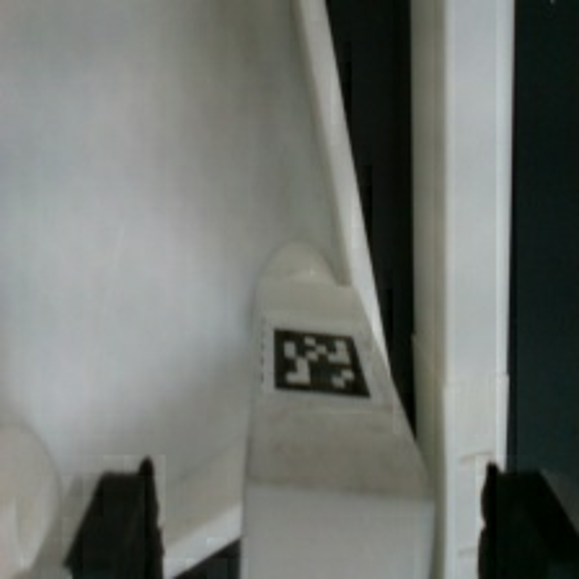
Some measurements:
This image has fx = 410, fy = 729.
Operator: Work out how far the spot at [526, 339] is from the camera's viewpoint.
[A] 35 cm
[B] 16 cm
Robot: [B]
Operator: How far is the spot at [427, 233] from where the picture was taken?
[A] 27 cm
[B] 14 cm
[C] 52 cm
[D] 99 cm
Robot: [B]
Operator: Compute the norm of the vector from the spot at [58, 394] to the spot at [427, 233].
[A] 14 cm
[B] 24 cm
Robot: [A]
Operator: Find out if the spot at [58, 394] is farther than 8 cm from the camera
[A] No
[B] Yes
Robot: [B]
Operator: How far off is the spot at [60, 414] from whoever took this picture?
[A] 15 cm
[B] 26 cm
[C] 9 cm
[D] 5 cm
Robot: [A]
